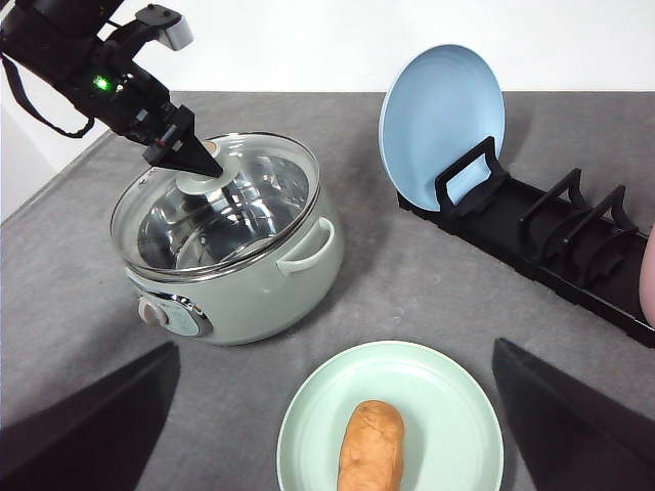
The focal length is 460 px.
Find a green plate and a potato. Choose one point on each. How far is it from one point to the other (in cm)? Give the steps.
Green plate: pixel (449, 409), depth ≈ 43.6 cm
Potato: pixel (372, 445), depth ≈ 38.4 cm
Gap across the image ≈ 7.8 cm
Depth gap = 43.6 - 38.4 = 5.2 cm
Total distance = sqrt(gap across the image^2 + depth gap^2) = sqrt(7.8^2 + 5.2^2) = 9.4 cm
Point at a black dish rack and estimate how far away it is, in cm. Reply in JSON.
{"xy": [553, 246], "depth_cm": 52.2}
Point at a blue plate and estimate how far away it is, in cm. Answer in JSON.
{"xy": [443, 113], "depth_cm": 59.4}
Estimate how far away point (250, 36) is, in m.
0.918
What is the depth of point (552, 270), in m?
0.497
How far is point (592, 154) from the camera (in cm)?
63.7
